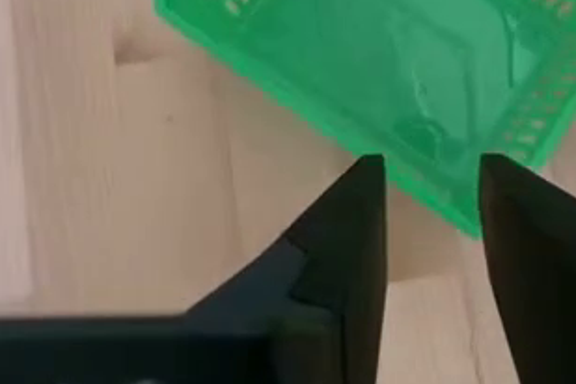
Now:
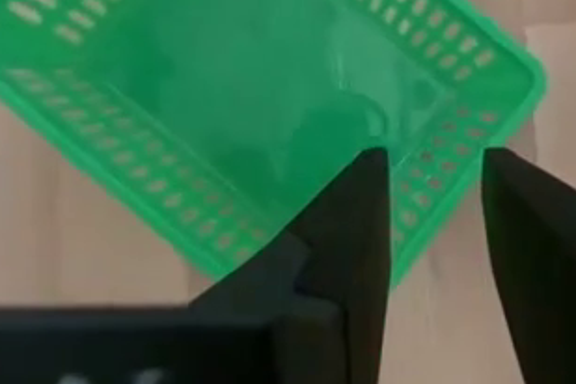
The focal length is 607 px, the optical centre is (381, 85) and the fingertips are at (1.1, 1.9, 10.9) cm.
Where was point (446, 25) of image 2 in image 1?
out of view
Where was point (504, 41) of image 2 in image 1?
out of view
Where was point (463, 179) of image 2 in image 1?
[572, 103]
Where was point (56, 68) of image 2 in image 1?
[224, 36]
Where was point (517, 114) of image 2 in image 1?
out of view
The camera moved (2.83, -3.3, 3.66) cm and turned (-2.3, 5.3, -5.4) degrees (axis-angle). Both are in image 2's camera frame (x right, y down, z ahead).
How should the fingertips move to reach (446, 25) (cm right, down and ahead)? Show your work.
In image 1: out of view, so can't triangulate
Depth by eye: about 20.5 cm
Right of the camera = (x - centre x) * depth / focal length = (446 - 381) * 20.5 / 607 = 2.2 cm
Down from the camera = (y - centre y) * depth / focal length = (25 - 85) * 20.5 / 607 = -2.0 cm
Offset = (right, down, depth) - fingertips = (2.2, -2.0, 20.5) - (1.1, 1.9, 10.9) = (1.1, -3.9, 9.6) cm
If I closed now, would that point be between the fingertips? no
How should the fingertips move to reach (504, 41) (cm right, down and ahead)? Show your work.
In image 1: out of view, so can't triangulate
Depth by eye: about 19.0 cm
Right of the camera = (x - centre x) * depth / focal length = (504 - 381) * 19.0 / 607 = 3.9 cm
Down from the camera = (y - centre y) * depth / focal length = (41 - 85) * 19.0 / 607 = -1.4 cm
Offset = (right, down, depth) - fingertips = (3.9, -1.4, 19.0) - (1.1, 1.9, 10.9) = (2.8, -3.3, 8.1) cm
If I closed now, would that point be between the fingertips? no
